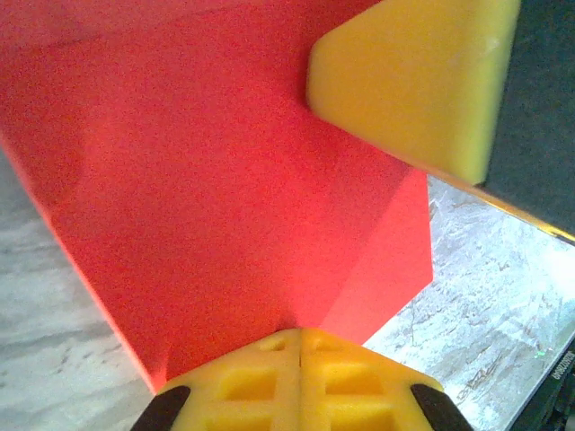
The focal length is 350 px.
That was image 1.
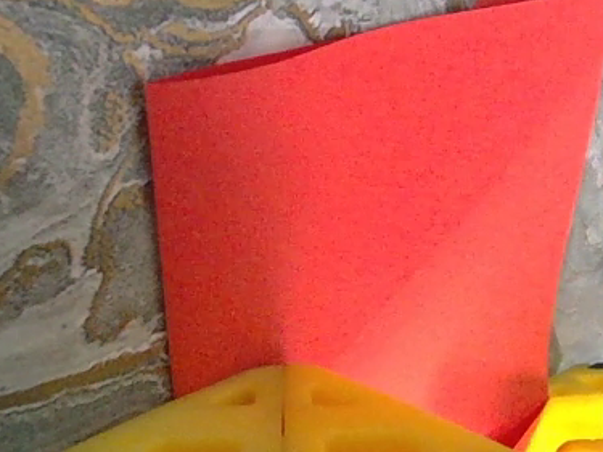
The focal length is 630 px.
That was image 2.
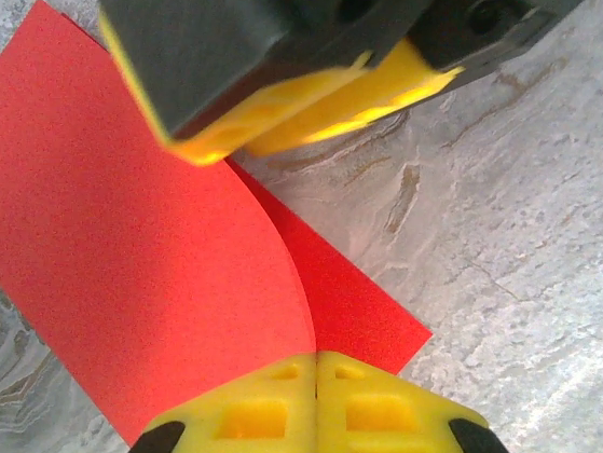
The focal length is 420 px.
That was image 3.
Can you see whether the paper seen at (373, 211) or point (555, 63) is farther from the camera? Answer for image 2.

Farther: point (555, 63)

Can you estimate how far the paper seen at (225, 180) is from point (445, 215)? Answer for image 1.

approx 9.1 cm

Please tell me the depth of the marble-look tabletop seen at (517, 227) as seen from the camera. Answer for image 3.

Maybe 13.6 cm.

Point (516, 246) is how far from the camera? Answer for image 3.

13.6 cm or so.

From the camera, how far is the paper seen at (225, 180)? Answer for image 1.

The camera is 7.0 cm from the paper seen at (225, 180).

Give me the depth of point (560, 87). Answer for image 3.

It's about 13.6 cm away.

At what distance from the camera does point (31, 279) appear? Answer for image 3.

About 16.8 cm.

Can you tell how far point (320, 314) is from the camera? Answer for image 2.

Estimated at 9.4 cm.

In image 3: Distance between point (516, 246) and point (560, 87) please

5.4 cm

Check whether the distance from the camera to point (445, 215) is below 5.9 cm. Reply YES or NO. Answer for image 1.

NO

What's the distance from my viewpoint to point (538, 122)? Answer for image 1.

Estimated at 4.9 cm.

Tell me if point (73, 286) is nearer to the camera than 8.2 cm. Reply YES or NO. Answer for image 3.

NO

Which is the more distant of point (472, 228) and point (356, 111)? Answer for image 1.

Point (472, 228) is deeper.

